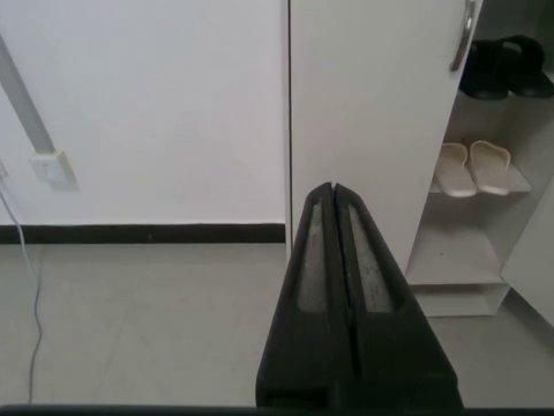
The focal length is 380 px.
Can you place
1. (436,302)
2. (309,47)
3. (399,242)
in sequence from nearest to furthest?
(309,47)
(399,242)
(436,302)

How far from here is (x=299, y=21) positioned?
45.0 cm

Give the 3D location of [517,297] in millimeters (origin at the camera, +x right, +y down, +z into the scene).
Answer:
(619, 230, 922)

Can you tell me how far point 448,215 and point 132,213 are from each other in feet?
2.742

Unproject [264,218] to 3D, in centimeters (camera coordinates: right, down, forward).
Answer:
(-3.1, 3.0, 104.8)

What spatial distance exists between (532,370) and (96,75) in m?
1.131

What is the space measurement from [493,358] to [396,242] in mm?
397

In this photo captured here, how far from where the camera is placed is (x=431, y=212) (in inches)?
37.69

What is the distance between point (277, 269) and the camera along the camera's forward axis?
39.98 inches

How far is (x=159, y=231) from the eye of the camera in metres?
1.071

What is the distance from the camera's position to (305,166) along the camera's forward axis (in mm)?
587

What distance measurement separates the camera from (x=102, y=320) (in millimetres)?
930

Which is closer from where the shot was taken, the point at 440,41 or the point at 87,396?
the point at 440,41

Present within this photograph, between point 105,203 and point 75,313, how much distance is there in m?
0.281

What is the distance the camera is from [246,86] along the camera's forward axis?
2.630 feet

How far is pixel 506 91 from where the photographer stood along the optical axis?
55.1 centimetres

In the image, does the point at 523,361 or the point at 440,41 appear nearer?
the point at 440,41

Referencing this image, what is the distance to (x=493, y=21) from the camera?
0.707 meters

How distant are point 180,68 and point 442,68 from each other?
0.515 m

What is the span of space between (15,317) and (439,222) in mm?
1069

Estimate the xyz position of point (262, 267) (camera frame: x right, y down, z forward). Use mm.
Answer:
(-37, 160, 1027)

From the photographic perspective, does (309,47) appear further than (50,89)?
No

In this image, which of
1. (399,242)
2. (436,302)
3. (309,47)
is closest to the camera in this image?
(309,47)
